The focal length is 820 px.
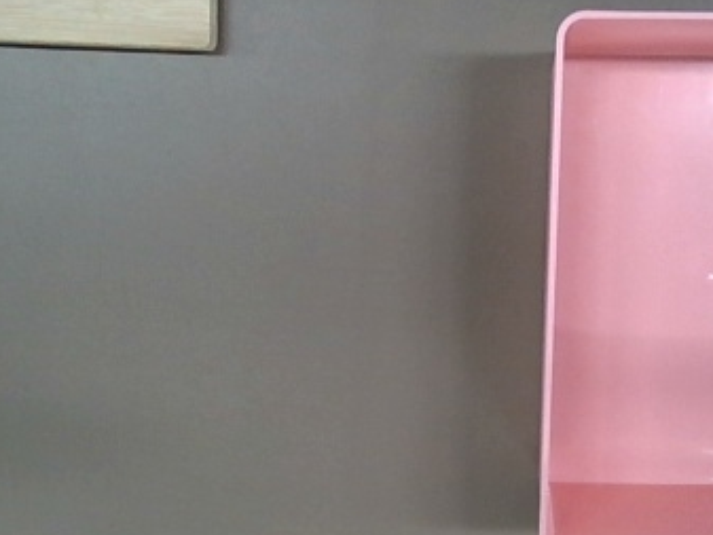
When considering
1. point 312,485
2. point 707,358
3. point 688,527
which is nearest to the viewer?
point 688,527

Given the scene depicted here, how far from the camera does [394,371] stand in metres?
0.573

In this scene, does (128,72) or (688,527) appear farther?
(128,72)

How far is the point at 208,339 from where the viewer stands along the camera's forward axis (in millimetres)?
586

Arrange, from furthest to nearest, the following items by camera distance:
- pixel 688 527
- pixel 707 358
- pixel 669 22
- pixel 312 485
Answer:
1. pixel 312 485
2. pixel 707 358
3. pixel 688 527
4. pixel 669 22

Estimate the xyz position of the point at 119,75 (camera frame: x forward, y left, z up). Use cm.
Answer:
(56.5, 15.5, 12.6)

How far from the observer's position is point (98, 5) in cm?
55.4

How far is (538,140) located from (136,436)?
0.353 m

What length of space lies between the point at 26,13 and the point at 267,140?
173 millimetres

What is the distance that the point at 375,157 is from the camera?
0.553m

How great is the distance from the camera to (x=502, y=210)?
0.547 metres

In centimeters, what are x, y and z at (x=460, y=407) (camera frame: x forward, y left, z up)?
(57.1, -7.4, -9.9)

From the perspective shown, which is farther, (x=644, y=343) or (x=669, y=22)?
(x=644, y=343)

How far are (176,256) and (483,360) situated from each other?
224 millimetres

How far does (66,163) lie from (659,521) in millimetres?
464

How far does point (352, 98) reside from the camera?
549 millimetres

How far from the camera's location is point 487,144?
0.542 metres

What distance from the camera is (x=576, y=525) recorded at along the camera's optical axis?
0.515m

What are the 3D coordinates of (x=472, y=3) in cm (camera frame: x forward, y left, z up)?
(53.0, -7.5, 16.9)

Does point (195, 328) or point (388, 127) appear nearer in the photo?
point (388, 127)

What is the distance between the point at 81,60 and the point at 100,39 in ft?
0.070

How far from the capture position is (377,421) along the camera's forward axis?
58.0 centimetres

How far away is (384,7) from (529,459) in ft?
1.063
